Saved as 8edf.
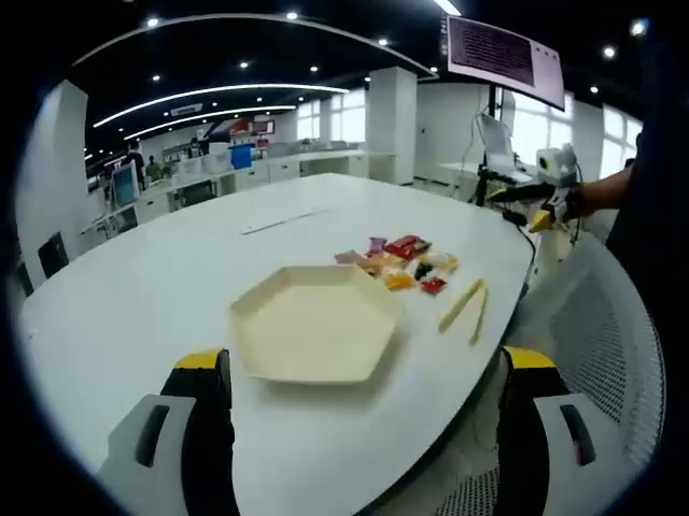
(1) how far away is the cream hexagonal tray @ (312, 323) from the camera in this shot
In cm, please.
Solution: 28cm
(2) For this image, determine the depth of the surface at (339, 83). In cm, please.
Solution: 447cm
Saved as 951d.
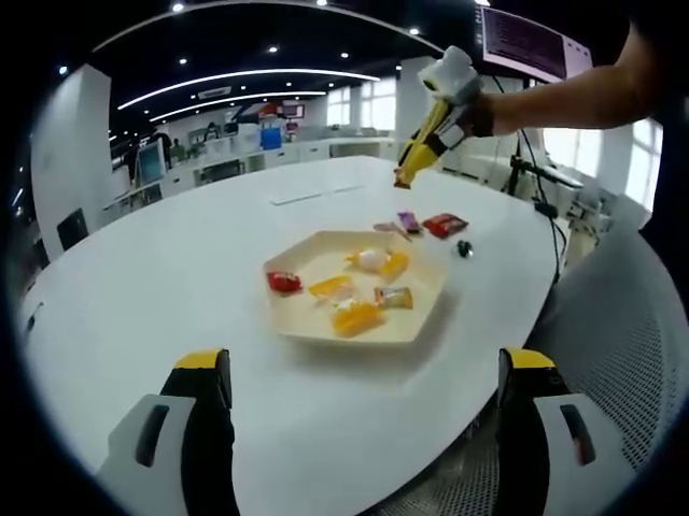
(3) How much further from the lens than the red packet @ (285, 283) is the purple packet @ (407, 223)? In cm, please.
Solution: 17cm
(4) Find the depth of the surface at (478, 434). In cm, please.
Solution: 12cm
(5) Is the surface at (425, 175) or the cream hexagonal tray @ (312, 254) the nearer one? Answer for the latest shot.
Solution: The cream hexagonal tray @ (312, 254)
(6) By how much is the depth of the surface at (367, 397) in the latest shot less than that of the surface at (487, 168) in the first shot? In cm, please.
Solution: 61cm
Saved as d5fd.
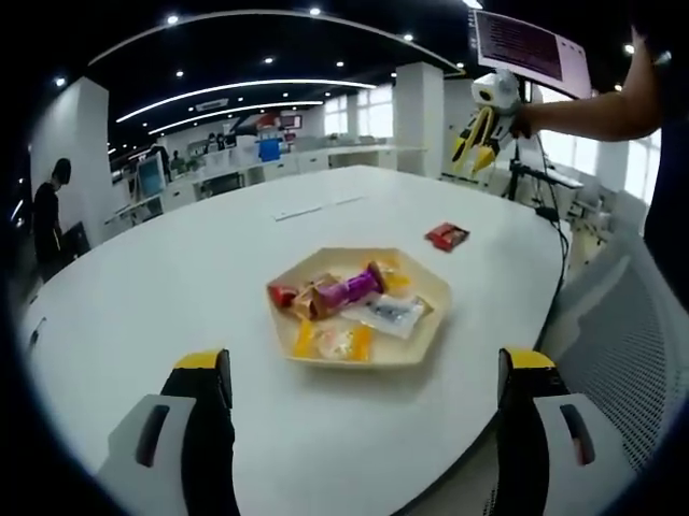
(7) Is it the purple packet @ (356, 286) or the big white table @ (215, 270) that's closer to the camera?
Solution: The purple packet
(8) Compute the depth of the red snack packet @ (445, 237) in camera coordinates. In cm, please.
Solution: 41cm
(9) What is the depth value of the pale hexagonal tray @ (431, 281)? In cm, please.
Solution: 28cm
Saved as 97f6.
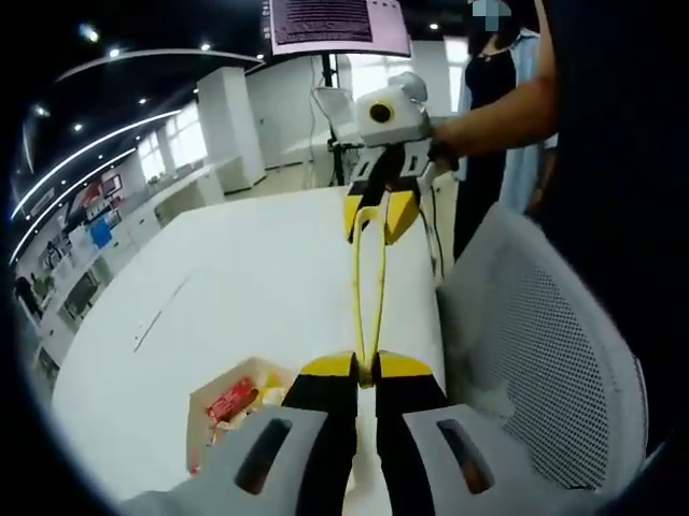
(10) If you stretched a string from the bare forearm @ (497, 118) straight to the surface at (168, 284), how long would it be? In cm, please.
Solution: 79cm
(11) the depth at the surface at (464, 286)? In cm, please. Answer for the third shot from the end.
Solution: 29cm
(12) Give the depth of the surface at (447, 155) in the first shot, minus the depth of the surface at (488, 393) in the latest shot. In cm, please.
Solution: 392cm
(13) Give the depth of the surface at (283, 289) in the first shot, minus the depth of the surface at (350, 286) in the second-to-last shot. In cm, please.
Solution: 8cm
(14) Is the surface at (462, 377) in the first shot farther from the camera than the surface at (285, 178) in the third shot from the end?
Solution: No
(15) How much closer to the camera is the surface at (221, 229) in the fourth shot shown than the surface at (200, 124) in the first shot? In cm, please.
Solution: 395cm
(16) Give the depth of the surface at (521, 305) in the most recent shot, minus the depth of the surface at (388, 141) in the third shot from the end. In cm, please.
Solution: -300cm
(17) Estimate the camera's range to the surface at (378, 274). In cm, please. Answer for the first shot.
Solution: 38cm
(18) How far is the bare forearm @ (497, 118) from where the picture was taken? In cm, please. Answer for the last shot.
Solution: 22cm
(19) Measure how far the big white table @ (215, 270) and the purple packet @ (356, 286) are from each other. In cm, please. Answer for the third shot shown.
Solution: 28cm
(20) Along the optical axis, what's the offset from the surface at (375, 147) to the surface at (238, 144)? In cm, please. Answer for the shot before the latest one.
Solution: -116cm
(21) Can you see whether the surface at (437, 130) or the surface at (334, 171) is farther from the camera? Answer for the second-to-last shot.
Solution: The surface at (437, 130)
